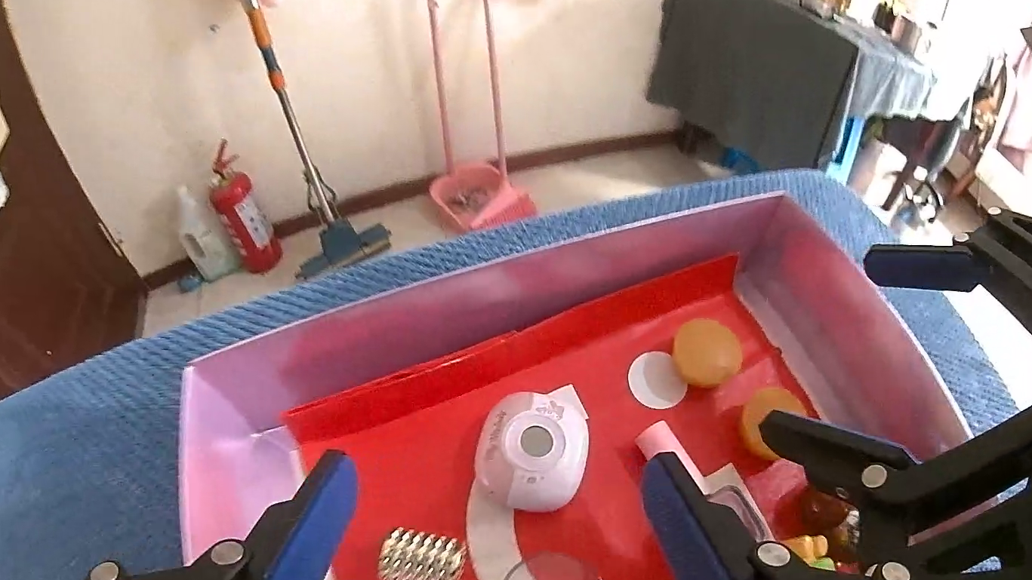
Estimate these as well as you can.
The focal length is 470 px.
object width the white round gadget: 47 mm
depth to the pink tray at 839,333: 211 mm
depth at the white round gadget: 188 mm
